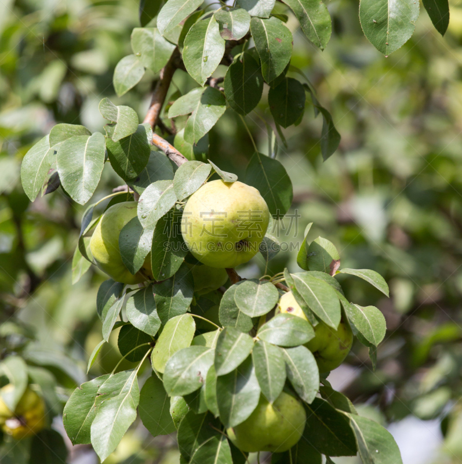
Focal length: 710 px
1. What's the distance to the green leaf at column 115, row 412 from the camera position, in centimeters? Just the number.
50.6
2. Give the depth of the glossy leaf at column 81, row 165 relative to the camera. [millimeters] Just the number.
516
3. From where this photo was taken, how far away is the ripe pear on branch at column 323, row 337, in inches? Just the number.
19.5
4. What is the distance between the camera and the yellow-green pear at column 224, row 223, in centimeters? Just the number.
49.5
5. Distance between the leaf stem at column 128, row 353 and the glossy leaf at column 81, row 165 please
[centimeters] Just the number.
14.6
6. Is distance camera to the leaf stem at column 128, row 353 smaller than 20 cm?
No.
